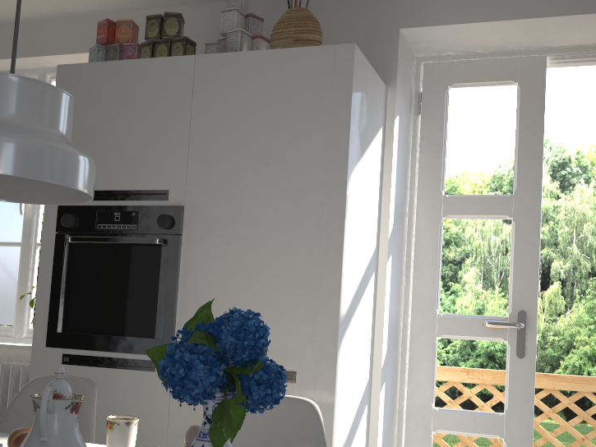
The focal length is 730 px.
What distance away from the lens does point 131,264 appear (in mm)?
3047

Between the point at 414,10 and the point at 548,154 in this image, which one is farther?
the point at 548,154

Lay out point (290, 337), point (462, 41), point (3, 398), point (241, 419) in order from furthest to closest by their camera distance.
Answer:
1. point (3, 398)
2. point (462, 41)
3. point (290, 337)
4. point (241, 419)

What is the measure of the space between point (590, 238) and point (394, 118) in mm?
9320

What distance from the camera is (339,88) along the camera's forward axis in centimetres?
283

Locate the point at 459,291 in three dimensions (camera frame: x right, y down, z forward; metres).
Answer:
(2.68, 1.12, 11.91)

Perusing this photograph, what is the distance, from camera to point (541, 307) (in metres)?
11.6

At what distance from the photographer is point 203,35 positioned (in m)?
3.71

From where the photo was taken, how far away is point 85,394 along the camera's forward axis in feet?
7.29

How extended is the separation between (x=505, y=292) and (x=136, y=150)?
31.7 ft

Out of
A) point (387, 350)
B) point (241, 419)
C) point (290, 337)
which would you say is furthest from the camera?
point (387, 350)

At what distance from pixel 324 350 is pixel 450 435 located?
7.05m

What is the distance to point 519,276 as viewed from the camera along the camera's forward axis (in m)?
3.27

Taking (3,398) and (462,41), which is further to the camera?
(3,398)

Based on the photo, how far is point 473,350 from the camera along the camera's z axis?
1172 centimetres

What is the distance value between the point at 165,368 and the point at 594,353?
11264 millimetres

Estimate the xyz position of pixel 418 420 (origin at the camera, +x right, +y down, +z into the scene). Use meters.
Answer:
(0.56, 0.92, 3.33)

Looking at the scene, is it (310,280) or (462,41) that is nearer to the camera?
(310,280)

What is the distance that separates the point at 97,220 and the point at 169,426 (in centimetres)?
92

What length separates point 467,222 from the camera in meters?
12.1

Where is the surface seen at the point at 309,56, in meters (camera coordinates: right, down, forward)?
(0.05, -0.65, 2.90)

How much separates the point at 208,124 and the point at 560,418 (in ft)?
11.7

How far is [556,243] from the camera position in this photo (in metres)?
11.7
